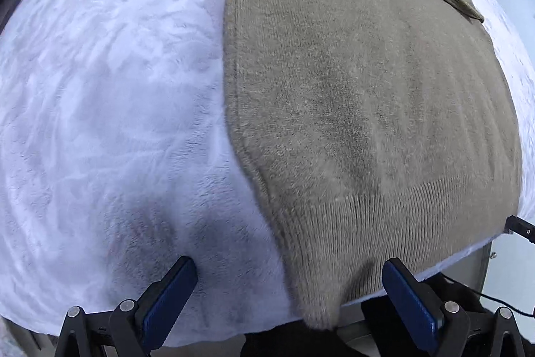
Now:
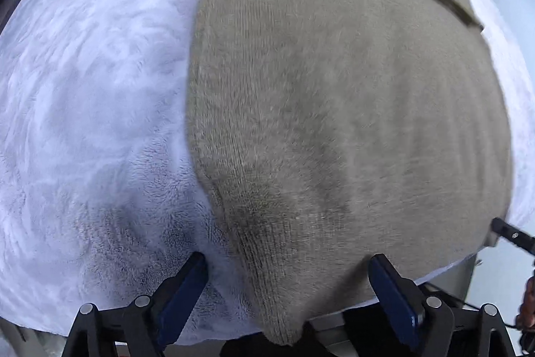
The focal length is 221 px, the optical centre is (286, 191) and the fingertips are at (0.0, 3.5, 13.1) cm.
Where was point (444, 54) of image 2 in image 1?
[449, 48]
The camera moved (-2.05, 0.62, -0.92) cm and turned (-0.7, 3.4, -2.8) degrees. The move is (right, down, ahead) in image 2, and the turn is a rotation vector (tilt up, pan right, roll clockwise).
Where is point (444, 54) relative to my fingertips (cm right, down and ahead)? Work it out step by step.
In image 1: (449, 48)
Lens distortion: too large to triangulate
Depth by eye: about 15.8 cm
Right of the camera: about 17.1 cm
Down from the camera: about -14.8 cm
Offset = (right, down, depth) - fingertips = (17.1, -14.8, 15.8) - (0.0, 3.5, 13.1) = (17.1, -18.3, 2.7) cm
Between the fingers? no
